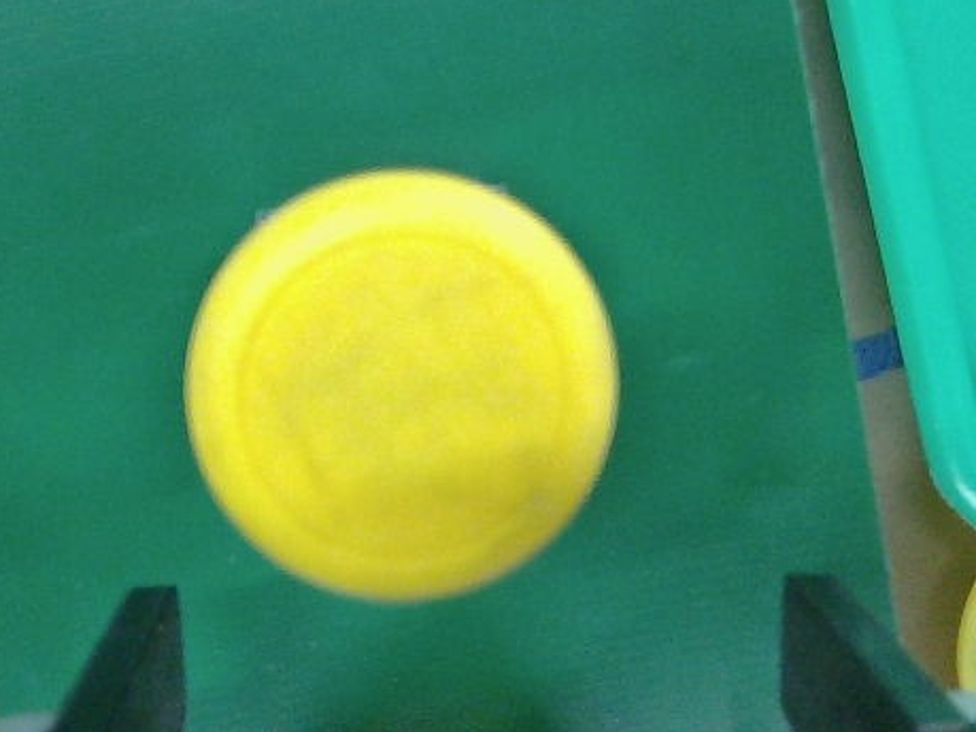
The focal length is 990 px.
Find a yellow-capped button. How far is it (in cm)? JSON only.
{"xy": [405, 384], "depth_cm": 14.2}
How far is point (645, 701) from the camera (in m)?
0.163
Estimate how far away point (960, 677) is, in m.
0.213
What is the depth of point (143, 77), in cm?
15.1
